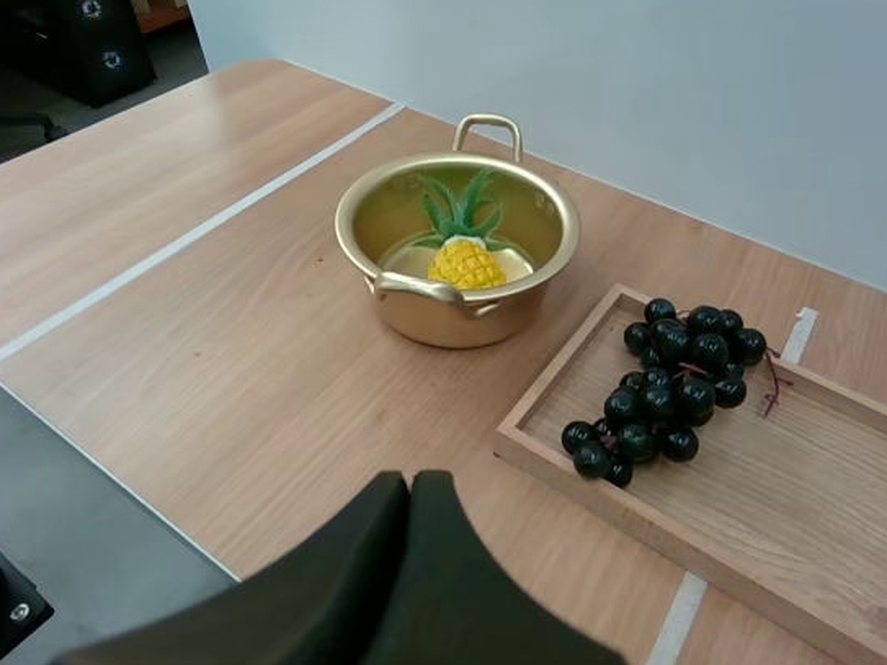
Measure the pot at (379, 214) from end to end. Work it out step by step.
Actual size ≈ 15.2 cm
Edge pixels: (417, 155), (516, 331)
Apparent size = √((516 - 417)² + (331 - 155)²) = 202 px
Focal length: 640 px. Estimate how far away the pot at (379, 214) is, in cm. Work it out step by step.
Distance from the camera = focal length × actual size / apparent size = 640 × 15.2 / 202 = 48.2 cm
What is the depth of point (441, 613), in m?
0.064
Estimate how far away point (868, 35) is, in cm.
40.7
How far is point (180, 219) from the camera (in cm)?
52.8
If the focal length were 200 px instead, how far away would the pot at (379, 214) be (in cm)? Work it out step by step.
Distance from the camera = focal length × actual size / apparent size = 200 × 15.2 / 202 = 15.0 cm
